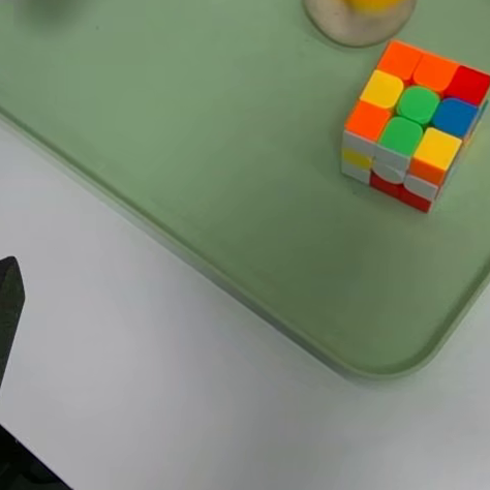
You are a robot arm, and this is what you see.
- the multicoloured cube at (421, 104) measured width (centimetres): 5.5
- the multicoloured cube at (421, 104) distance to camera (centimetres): 32.8
